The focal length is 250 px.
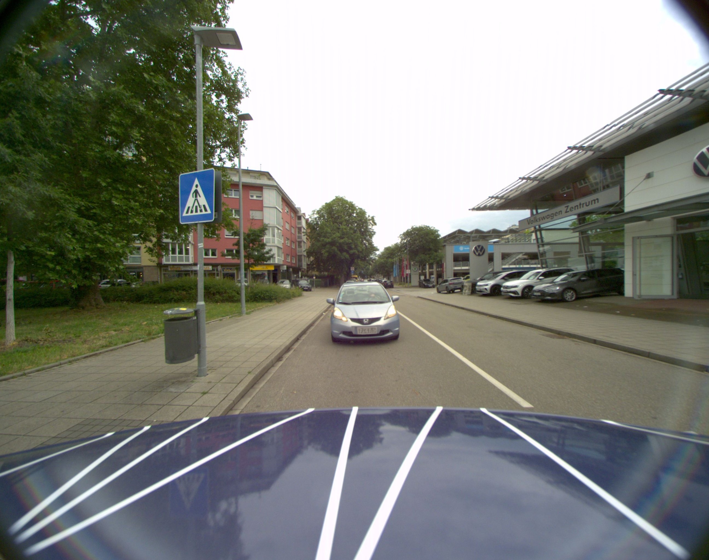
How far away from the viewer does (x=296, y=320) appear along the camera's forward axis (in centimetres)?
1015

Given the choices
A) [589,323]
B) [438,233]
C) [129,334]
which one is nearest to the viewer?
[129,334]

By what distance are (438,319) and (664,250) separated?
905cm

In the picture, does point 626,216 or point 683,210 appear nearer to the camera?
point 683,210

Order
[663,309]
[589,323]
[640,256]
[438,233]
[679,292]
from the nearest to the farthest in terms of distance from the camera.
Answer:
[589,323] < [663,309] < [640,256] < [679,292] < [438,233]

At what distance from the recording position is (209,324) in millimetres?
8960

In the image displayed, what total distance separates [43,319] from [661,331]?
2104 cm

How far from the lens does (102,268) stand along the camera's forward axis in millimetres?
10079

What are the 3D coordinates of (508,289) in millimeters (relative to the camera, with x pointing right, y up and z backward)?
(9375, -391, -15335)

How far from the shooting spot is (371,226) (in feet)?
150

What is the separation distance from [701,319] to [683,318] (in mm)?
371

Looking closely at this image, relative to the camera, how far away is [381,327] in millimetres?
5945

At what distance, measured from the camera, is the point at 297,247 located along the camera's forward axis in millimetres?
51094

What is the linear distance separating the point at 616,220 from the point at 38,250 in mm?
17991

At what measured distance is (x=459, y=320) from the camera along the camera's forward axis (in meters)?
9.96

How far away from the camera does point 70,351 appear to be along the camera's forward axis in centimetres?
556

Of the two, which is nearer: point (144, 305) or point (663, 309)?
point (663, 309)

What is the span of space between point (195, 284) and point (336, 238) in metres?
25.3

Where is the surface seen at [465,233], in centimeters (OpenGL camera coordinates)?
(1992, 897, -4506)

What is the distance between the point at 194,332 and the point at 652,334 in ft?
41.7

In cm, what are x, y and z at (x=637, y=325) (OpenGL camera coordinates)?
(849, -130, -751)

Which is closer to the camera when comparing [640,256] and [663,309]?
[663,309]

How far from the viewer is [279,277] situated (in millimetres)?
39891
